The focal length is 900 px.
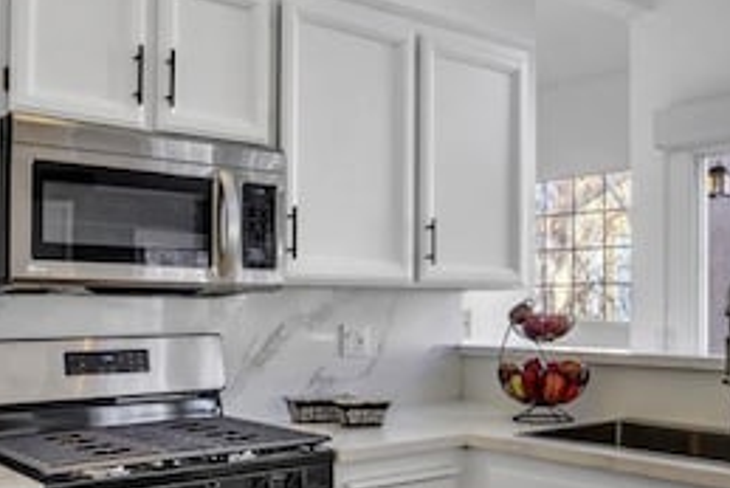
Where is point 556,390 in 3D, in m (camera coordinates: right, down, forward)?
(0.61, 0.47, 2.86)

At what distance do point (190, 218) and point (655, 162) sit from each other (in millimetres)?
2289

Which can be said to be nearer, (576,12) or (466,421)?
(466,421)

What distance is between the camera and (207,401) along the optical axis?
2688 mm

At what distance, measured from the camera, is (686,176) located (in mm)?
3787

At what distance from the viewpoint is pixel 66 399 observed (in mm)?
2399

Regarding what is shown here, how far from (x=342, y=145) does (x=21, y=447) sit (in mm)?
1249

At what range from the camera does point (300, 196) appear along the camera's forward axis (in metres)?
2.63

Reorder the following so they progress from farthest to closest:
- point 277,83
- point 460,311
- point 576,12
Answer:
point 576,12
point 460,311
point 277,83

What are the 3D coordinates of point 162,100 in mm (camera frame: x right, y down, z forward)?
(-519, -361, 2335)

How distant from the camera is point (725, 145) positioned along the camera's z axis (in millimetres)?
3651

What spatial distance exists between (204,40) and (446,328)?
1547mm

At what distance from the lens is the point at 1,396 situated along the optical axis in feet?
7.52

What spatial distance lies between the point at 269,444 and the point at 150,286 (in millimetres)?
549

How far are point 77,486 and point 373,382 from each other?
153cm

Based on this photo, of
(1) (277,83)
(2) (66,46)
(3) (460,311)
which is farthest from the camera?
(3) (460,311)

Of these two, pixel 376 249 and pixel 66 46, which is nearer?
pixel 66 46

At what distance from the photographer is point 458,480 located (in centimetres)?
258

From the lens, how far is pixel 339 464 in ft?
7.49

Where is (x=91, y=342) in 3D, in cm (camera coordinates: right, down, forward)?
(-76, 28, 248)

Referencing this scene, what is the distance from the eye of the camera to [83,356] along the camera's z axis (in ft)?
8.04

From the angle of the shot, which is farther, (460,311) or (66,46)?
(460,311)

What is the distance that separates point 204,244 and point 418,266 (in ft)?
2.71
